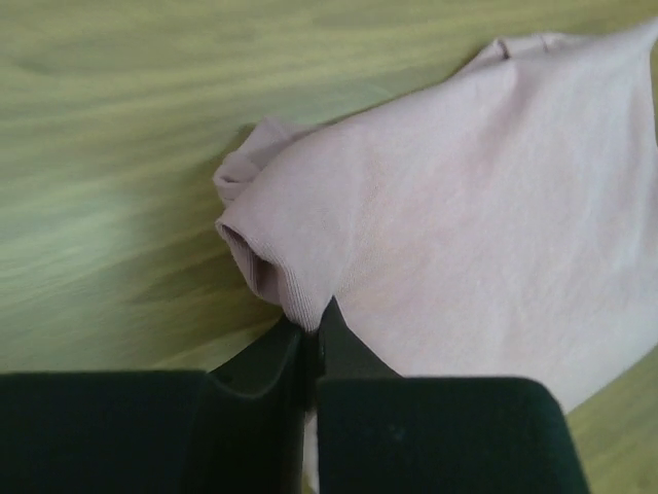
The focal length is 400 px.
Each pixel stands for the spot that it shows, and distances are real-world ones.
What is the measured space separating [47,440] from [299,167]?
12.7cm

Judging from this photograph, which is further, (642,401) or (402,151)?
(642,401)

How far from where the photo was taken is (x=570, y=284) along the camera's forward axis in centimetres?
25.5

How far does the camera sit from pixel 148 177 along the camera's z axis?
0.16 meters

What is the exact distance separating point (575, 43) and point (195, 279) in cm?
24.6

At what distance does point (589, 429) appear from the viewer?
28.8 centimetres

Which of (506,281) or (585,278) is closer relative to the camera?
(506,281)

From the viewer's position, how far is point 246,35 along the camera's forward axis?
0.16 meters

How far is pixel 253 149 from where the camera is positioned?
6.45 inches

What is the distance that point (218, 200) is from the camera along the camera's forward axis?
167 millimetres

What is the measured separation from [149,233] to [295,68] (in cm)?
9.2

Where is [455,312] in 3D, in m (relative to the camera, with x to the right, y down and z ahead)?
(0.068, 0.033, 0.220)

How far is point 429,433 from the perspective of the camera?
30 millimetres

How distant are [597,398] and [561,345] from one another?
0.222ft

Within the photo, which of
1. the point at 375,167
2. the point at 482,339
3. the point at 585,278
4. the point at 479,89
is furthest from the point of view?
the point at 585,278

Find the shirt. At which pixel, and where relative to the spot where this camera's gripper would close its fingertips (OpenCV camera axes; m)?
[298,304], offset (-0.004, -0.003, -0.027)

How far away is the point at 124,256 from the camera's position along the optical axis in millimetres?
156

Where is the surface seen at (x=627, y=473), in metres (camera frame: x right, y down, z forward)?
(0.233, 0.175, 0.314)
